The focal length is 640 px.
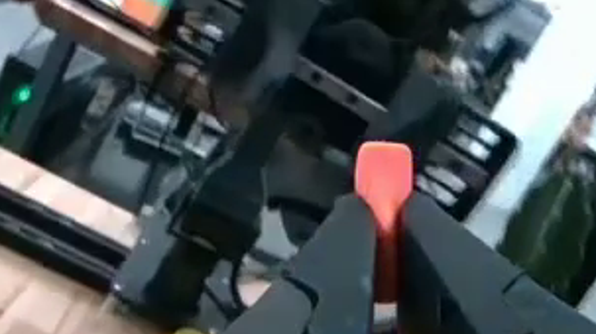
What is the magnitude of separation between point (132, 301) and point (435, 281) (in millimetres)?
628

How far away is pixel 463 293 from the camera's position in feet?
0.233

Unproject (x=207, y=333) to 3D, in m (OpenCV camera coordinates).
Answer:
(-0.091, 0.169, 0.674)

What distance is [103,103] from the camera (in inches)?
103.85

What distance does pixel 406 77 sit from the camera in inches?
12.01

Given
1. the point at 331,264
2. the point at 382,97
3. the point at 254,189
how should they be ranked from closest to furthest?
the point at 331,264, the point at 382,97, the point at 254,189

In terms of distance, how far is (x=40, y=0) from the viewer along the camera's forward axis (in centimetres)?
162.6

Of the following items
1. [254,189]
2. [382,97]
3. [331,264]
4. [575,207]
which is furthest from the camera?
[254,189]

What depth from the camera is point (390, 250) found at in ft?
0.307

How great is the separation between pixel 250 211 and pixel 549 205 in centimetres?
28.8

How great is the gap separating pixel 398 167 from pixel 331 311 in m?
0.044

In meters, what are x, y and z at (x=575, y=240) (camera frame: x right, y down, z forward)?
(0.239, 0.063, 0.541)

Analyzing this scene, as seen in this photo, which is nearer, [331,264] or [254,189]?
[331,264]

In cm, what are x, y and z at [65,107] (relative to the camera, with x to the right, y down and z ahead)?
(-76.4, -20.2, 213.6)

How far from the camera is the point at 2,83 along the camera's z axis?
2.102 metres

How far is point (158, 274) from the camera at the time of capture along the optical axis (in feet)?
2.260

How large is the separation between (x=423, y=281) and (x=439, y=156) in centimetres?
24.6

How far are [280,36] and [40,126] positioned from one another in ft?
6.152

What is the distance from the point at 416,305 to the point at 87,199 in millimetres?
783

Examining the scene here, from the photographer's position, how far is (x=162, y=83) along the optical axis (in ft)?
5.490

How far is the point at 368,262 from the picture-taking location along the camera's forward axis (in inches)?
3.14

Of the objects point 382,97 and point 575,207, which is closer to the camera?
point 382,97
